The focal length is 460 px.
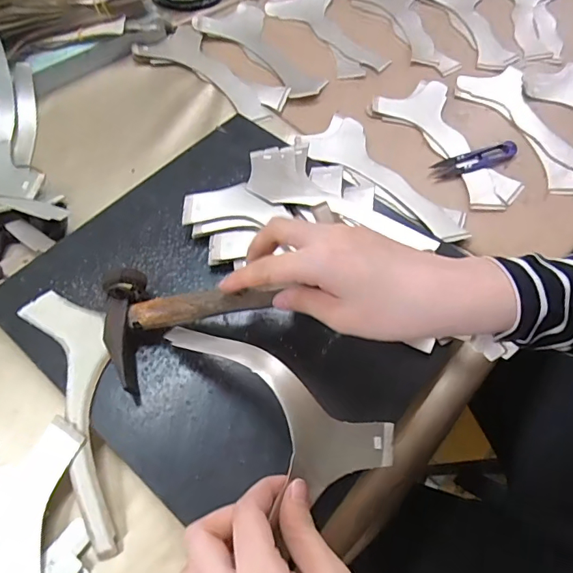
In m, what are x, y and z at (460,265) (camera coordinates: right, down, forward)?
(0.102, -0.012, 0.273)

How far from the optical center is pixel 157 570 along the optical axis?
297 millimetres

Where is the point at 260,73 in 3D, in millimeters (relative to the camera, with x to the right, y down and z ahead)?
(-31, -252, 551)

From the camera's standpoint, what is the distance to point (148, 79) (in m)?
0.528

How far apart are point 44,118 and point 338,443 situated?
0.435 metres

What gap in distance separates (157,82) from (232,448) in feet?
1.382

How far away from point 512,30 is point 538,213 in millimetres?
314

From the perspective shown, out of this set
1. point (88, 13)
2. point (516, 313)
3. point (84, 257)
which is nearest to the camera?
point (516, 313)

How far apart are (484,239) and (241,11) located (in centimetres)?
43.5

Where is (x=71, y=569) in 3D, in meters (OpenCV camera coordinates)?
(-0.134, 0.176, 0.289)

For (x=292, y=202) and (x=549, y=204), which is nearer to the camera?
(x=292, y=202)

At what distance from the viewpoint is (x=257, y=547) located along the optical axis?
0.704 ft

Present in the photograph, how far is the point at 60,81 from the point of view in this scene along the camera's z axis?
20.05 inches

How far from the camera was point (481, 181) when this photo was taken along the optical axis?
468 millimetres

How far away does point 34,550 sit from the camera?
0.949 feet

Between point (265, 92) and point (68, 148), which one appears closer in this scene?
point (68, 148)

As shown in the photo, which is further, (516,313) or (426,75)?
(426,75)

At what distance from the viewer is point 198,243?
394 millimetres

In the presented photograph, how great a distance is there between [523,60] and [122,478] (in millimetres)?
635

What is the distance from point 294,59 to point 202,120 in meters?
0.159

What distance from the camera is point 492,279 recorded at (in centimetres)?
26.1

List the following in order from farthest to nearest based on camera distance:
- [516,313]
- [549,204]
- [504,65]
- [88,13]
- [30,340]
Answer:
[504,65] > [88,13] > [549,204] > [30,340] > [516,313]

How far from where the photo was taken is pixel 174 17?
23.31 inches
